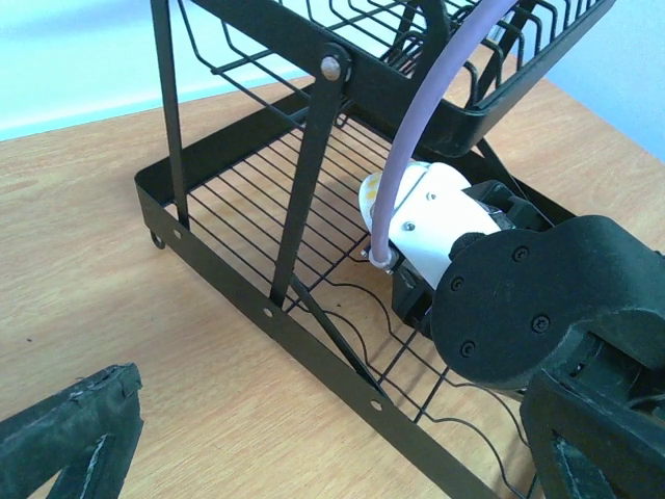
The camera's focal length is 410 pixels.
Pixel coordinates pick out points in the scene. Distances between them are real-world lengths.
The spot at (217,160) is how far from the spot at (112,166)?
10.4 centimeters.
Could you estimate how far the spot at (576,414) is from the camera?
7.4 centimeters.
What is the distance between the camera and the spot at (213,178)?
42.7 centimeters.
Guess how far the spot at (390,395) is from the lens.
32.7 centimeters.
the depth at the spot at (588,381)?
13.0 centimeters.
